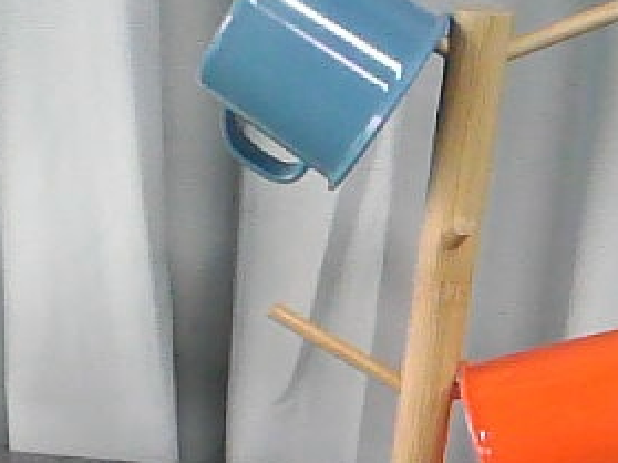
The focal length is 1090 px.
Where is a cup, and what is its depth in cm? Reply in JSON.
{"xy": [317, 49], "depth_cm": 37.4}
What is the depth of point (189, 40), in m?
0.561
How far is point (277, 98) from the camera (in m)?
0.387
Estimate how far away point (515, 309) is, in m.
0.611
